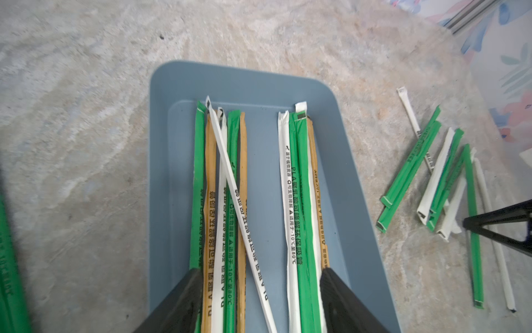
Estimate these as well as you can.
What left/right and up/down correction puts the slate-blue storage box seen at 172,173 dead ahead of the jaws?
left by 3.2 inches and up by 0.3 inches
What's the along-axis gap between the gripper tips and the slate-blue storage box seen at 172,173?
3.4 inches
